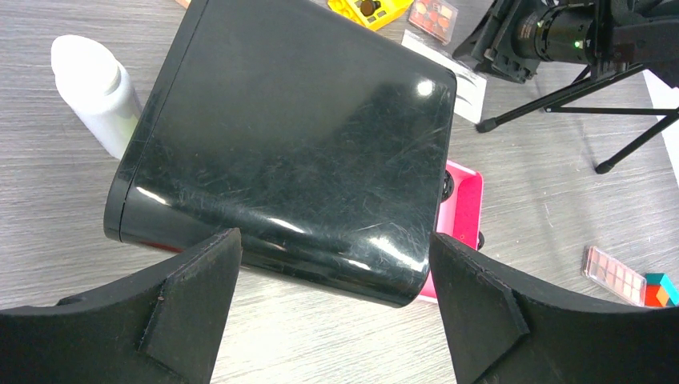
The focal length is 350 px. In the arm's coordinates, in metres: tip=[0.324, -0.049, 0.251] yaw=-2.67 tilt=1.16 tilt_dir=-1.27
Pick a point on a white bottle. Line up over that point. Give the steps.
White bottle: at (95, 88)
Spot straight below the gripper: (304, 246)
Gap right in the picture ~ -0.127 m
Gap up in the picture ~ 0.101 m
Picture right, in the arm's axes = (cos(yaw), sin(yaw)) = (cos(-2.67), sin(-2.67)) = (-0.891, -0.454)
Picture up, in the arm's axes = (-sin(yaw), cos(yaw)) = (0.454, -0.891)
Move = gap right * picture right + gap up * picture up = -0.127 * (-0.891, -0.454) + 0.101 * (0.454, -0.891) = (0.159, -0.032) m
New position = tip + move = (0.324, -0.049) + (0.159, -0.032) = (0.483, -0.081) m
Length of the move = sqrt(0.159**2 + (-0.032)**2) = 0.162 m
Lined up to begin with (within 0.02 m)? 0.162 >= 0.02, so no
